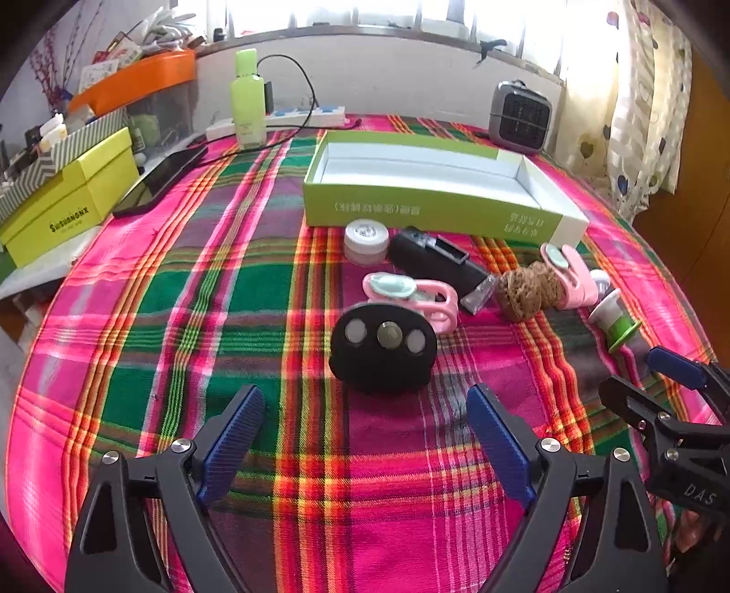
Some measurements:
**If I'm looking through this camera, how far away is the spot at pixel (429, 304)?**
The depth is 5.2 in.

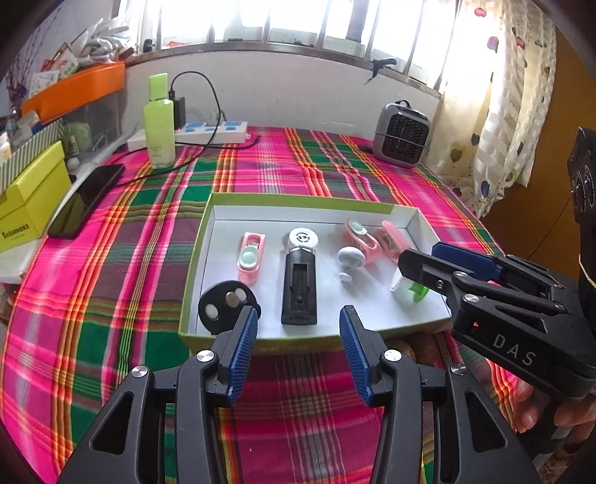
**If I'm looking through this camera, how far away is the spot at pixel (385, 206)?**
The depth is 9.7 in.

